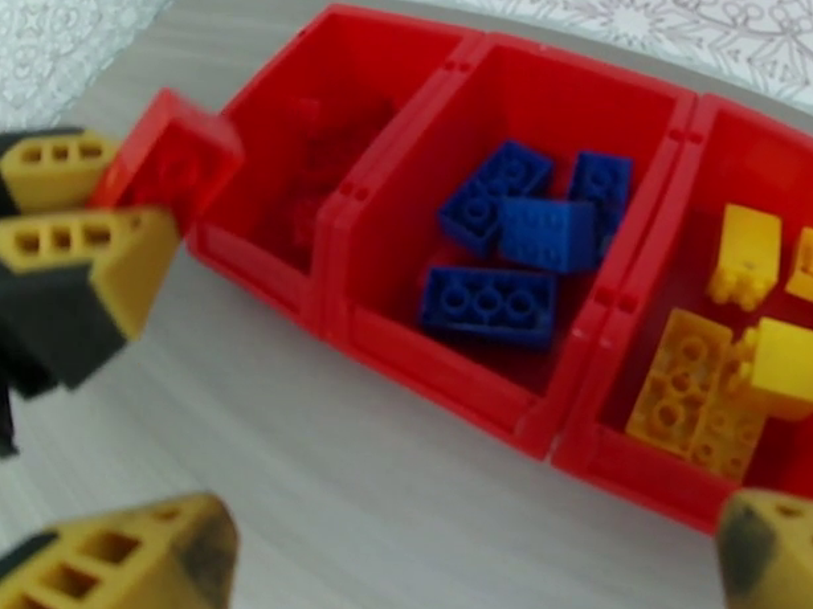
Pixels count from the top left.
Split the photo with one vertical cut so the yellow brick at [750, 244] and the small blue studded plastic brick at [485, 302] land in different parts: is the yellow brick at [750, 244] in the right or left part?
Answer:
right
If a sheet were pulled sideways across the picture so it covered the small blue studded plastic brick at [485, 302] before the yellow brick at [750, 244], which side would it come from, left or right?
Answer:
left
